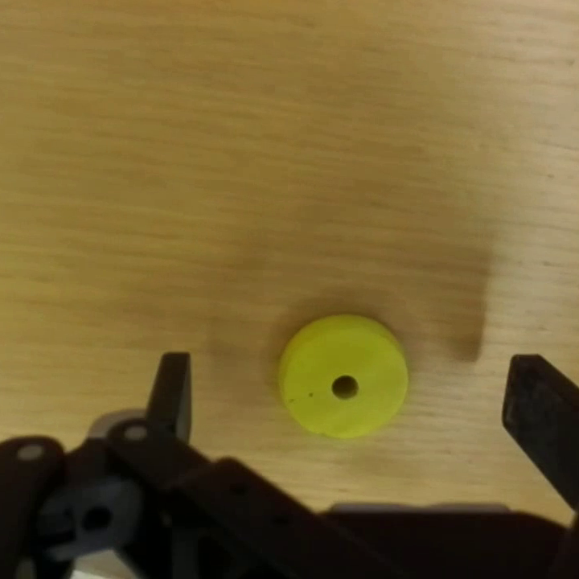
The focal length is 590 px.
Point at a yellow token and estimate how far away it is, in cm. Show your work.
Pixel: (342, 363)
Edges: (279, 376), (408, 376)
Apparent size = 408 - 279 = 129 px
True size: about 3.6 cm
Distance from the camera = focal length * true size / apparent size = 590 * 3.6 / 129 = 16.5 cm
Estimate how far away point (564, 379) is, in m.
0.14
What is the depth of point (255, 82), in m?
0.14
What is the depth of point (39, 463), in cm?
10.4
